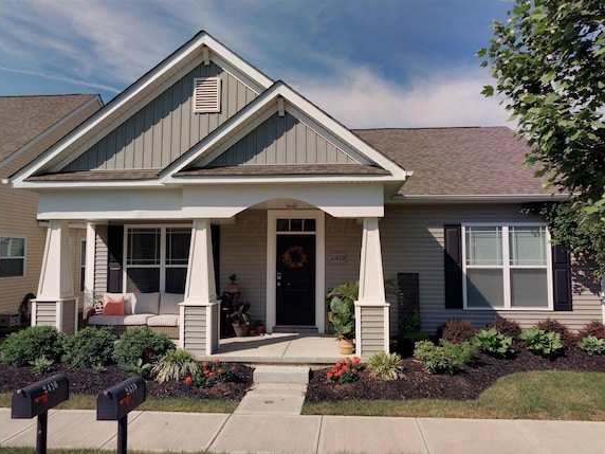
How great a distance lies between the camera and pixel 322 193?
7780 millimetres

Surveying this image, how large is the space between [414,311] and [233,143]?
5.36 m

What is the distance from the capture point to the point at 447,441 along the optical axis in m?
4.94

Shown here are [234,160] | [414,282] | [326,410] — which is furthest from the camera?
[414,282]

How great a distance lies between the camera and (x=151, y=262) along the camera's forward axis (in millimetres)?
10629

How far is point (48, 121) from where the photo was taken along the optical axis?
15.7 metres

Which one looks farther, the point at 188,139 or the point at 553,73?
the point at 188,139

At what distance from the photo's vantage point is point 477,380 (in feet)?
22.4

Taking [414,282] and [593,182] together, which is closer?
[593,182]

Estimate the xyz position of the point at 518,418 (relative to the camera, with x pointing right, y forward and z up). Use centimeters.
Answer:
(288, 566, -254)

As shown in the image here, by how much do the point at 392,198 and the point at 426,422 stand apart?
5.09 meters

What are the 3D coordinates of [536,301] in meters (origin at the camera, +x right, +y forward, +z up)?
(5.22, 9.47, -1.65)

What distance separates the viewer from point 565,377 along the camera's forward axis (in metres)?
7.06

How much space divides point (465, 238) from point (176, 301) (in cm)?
685

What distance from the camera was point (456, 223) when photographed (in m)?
9.81

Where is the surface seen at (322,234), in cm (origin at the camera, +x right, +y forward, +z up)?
(46, 1006, -17)

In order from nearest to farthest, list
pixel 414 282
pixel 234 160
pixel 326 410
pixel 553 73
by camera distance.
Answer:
pixel 553 73 < pixel 326 410 < pixel 234 160 < pixel 414 282

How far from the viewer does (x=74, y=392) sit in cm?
661

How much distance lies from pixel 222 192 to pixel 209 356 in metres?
2.97

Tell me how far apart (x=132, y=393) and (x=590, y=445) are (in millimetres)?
5019

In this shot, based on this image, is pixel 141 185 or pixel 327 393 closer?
pixel 327 393

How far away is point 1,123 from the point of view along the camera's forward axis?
1572 cm

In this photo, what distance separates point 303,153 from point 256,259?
326 cm
